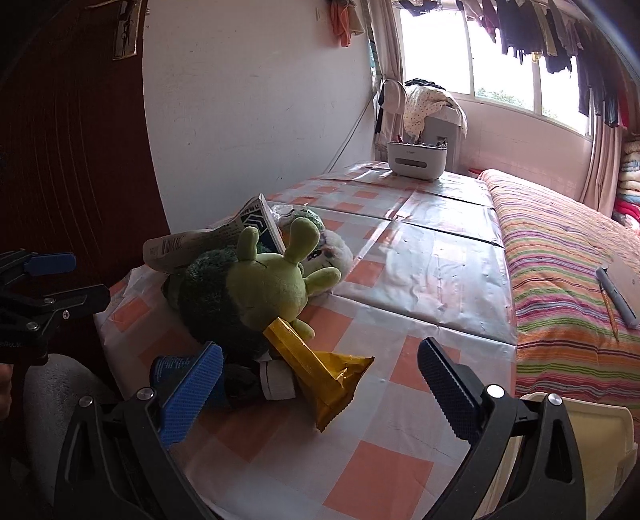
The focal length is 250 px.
From the look of it, the surface at x=241, y=448 is 13.6 cm from the camera.
The surface at x=324, y=166 lies at roughly 113.5 cm from the camera.
The surface at x=529, y=318 is at a depth of 24.0 cm.
The surface at x=332, y=449 appears at a camera distance of 13.7 cm.
Between the surface at x=361, y=78 and the surface at x=524, y=325, the one that lies farther from the camera is the surface at x=361, y=78.
